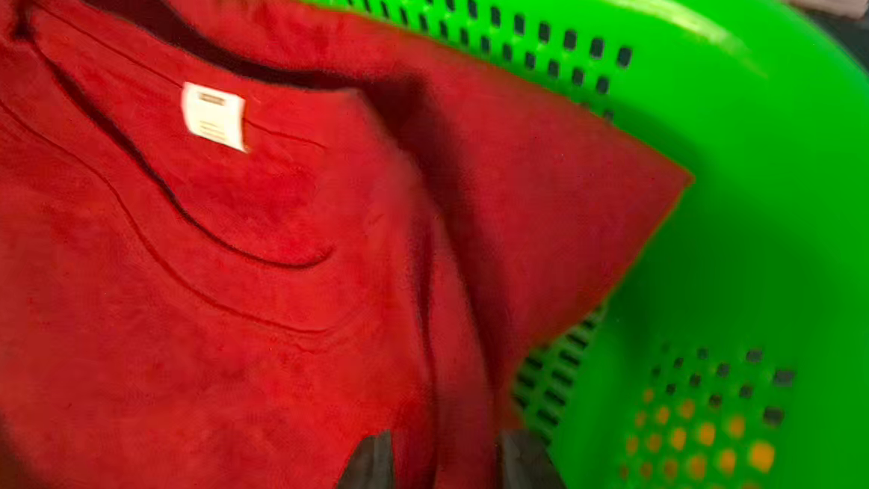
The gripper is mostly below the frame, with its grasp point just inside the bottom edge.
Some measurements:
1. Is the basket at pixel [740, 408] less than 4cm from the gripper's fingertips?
no
